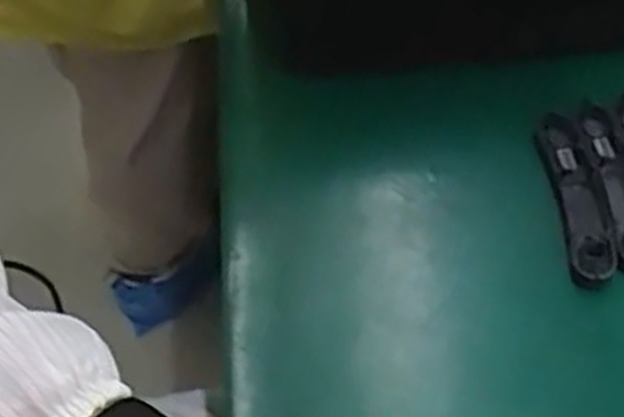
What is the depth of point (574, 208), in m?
0.558
